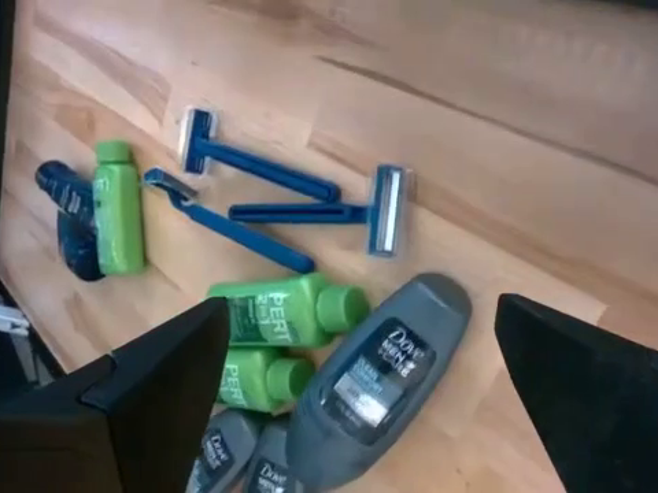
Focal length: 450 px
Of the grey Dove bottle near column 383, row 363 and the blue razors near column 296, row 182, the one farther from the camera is the blue razors.
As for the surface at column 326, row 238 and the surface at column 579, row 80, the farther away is the surface at column 326, row 238.
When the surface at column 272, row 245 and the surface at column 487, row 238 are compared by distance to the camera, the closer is the surface at column 487, row 238.
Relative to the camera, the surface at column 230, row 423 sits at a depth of 0.265 metres.
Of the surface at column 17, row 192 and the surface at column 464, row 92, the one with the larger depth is the surface at column 17, row 192.
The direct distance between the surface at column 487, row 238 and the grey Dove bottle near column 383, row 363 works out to 0.067 metres.
